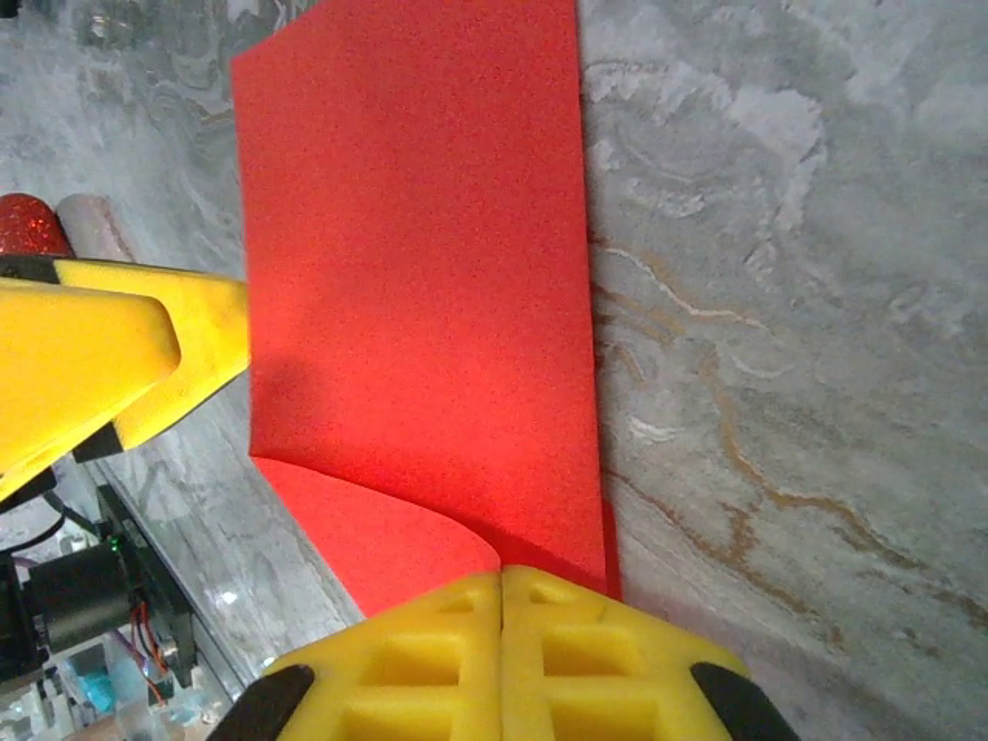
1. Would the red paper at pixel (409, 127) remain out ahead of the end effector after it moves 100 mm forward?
no
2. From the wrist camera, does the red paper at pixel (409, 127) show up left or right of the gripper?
left
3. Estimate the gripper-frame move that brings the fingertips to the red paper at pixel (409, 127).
18 mm to the left; 65 mm up; 60 mm forward
